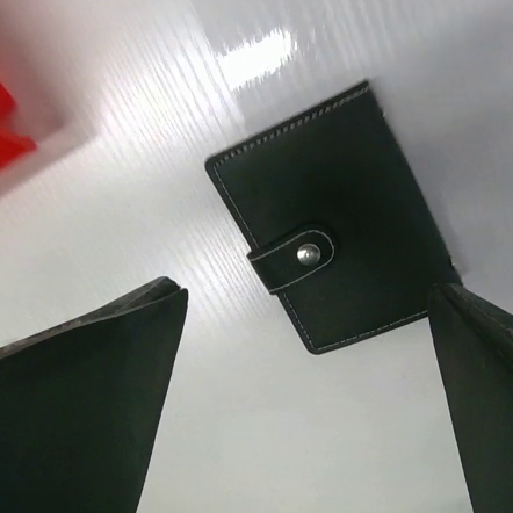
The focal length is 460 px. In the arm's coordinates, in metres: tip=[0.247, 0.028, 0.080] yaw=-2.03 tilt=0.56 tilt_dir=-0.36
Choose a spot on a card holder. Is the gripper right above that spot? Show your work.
Card holder: at (319, 190)
Spot straight below the gripper: (321, 233)
Offset right in the image ~ -0.002 m
Offset up in the image ~ 0.019 m
Image right, in the arm's axes = (cos(yaw), sin(yaw)) = (cos(-2.03), sin(-2.03)) = (-0.443, -0.896)
Image up, in the arm's axes = (-sin(yaw), cos(yaw)) = (0.896, -0.443)
Move = offset right * image right + offset up * image up = -0.002 * (-0.443, -0.896) + 0.019 * (0.896, -0.443) = (0.018, -0.007) m
Target = tip + move = (0.247, 0.028) + (0.018, -0.007) = (0.265, 0.021) m
Distance to move = sqrt(0.018**2 + (-0.007)**2) = 0.019 m
Lined up (within 0.02 m)? 0.019 < 0.02, so yes
